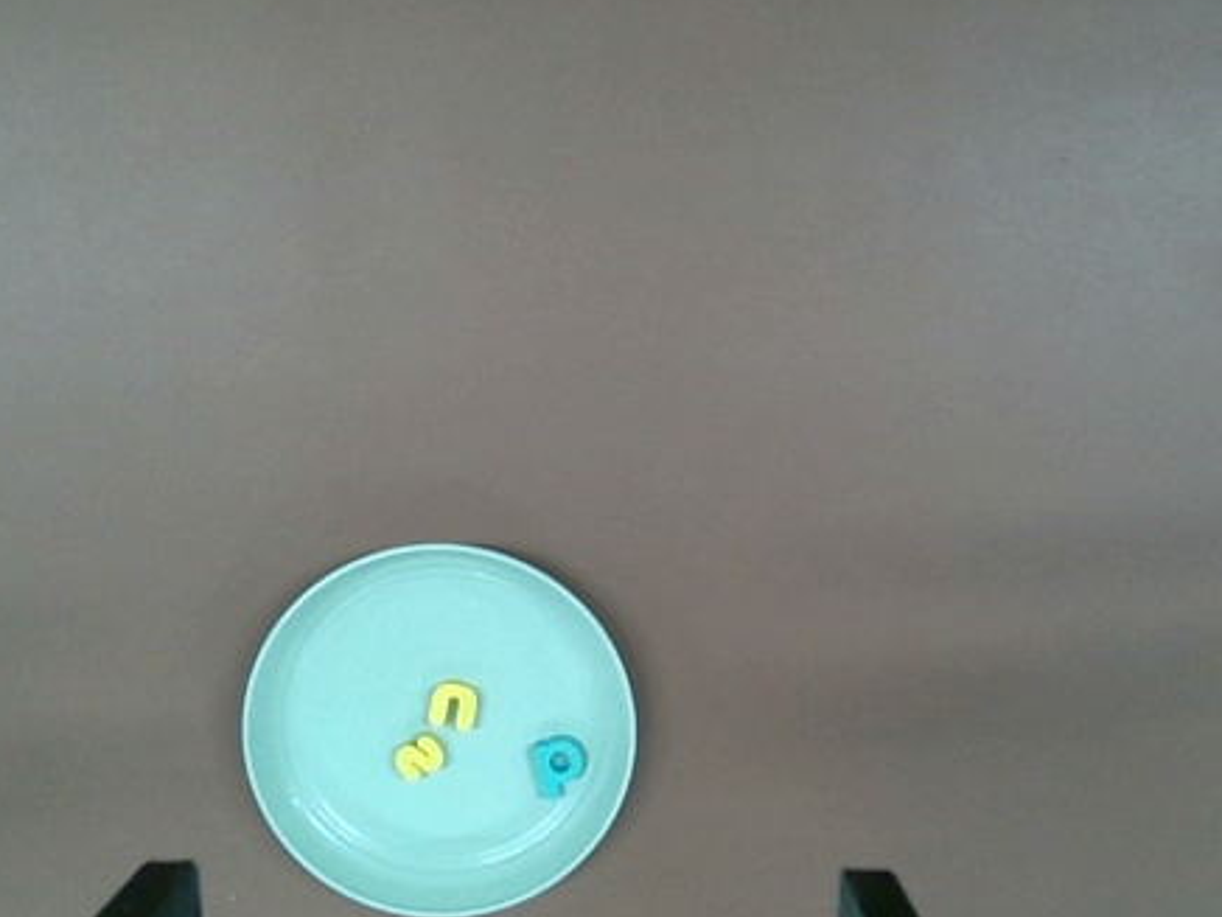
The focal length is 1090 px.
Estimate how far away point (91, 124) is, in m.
0.524
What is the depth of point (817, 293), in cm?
54.7
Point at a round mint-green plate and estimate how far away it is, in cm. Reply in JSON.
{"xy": [435, 803], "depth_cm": 57.1}
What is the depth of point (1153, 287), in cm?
55.2
